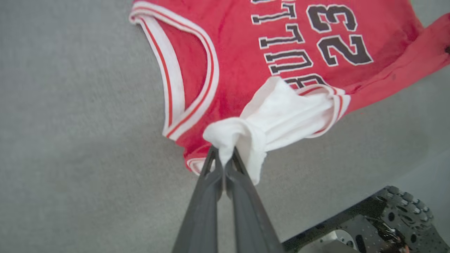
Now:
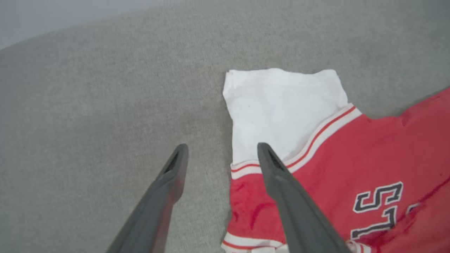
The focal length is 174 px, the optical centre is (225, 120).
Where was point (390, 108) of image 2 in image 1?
out of view
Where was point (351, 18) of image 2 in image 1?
out of view
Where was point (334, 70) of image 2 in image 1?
out of view
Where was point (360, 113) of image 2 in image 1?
out of view
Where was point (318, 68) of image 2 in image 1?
out of view
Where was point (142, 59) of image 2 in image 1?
out of view
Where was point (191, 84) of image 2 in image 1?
out of view
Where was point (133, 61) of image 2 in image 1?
out of view
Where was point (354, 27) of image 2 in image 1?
out of view
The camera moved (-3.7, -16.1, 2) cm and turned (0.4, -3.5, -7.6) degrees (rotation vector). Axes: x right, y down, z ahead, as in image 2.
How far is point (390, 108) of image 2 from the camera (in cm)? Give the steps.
In image 1: out of view, so can't triangulate
Estimated depth ≈ 23.0 cm
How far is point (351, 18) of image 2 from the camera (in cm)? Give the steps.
In image 1: out of view, so can't triangulate
Estimated depth ≈ 26.6 cm
